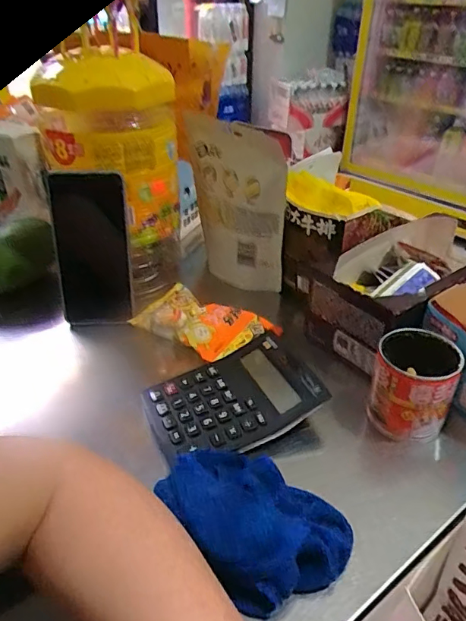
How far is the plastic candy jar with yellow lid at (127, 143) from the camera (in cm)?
53.8
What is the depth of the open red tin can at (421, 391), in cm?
40.2
